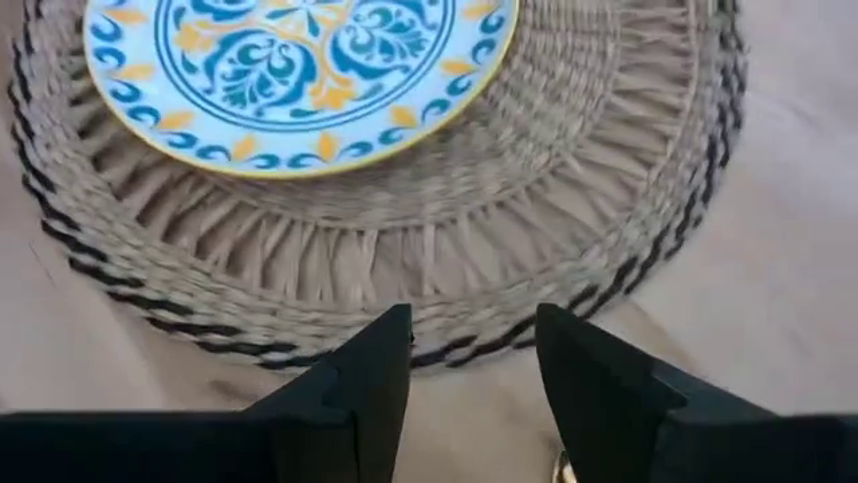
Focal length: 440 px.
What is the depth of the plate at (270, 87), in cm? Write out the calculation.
Actual size ≈ 17.3 cm
Opposite edges: (98, 89), (480, 89)
Size in pixels = 480 − 98 = 382 px
Distance = focal length × actual size ÷ size in pixels = 440 × 17.3 ÷ 382 = 19.9 cm
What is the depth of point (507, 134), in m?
0.208
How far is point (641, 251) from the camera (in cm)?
18.8
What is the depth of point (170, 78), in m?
0.207
